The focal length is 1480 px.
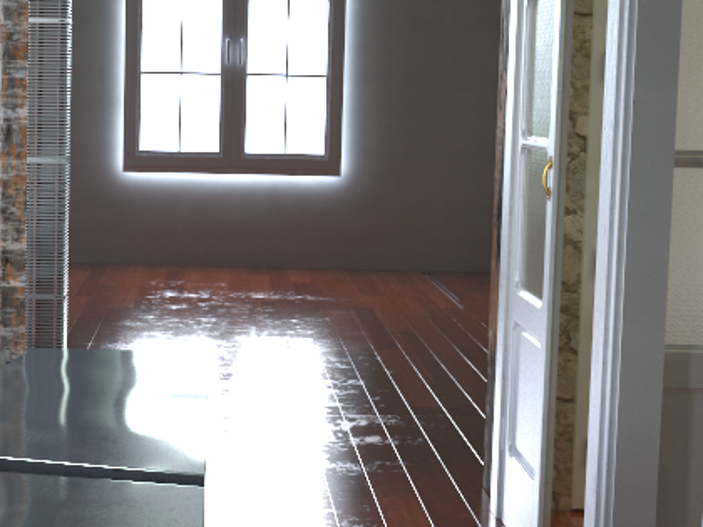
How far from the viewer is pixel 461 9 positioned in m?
10.8

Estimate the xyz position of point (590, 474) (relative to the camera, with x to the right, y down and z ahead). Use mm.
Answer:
(549, 490, 3560)

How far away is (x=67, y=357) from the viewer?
347 centimetres

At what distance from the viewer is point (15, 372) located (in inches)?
129

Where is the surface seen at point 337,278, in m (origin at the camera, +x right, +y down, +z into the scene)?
(-0.10, 0.10, 10.38)

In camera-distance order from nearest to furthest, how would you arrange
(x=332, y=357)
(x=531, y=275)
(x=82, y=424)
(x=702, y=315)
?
(x=82, y=424), (x=702, y=315), (x=531, y=275), (x=332, y=357)

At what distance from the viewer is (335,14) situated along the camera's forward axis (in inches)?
418

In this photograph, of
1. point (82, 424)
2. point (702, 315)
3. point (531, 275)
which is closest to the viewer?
point (82, 424)

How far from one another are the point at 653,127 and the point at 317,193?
7.55 m

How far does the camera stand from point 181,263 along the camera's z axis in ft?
35.6

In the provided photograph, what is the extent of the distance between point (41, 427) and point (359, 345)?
4981mm

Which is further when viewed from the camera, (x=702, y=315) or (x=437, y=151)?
(x=437, y=151)

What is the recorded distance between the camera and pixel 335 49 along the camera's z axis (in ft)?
34.9

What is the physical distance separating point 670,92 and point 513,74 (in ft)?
3.89

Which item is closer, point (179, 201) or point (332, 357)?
point (332, 357)

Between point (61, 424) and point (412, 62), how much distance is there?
8285 millimetres

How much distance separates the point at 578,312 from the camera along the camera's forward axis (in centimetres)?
474

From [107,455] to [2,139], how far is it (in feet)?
6.07

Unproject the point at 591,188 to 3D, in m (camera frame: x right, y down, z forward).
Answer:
(0.73, -0.23, 4.67)

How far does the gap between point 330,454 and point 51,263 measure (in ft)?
5.08

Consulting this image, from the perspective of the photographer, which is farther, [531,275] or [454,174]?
[454,174]

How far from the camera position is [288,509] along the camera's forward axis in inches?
183

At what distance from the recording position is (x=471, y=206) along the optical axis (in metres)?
11.0
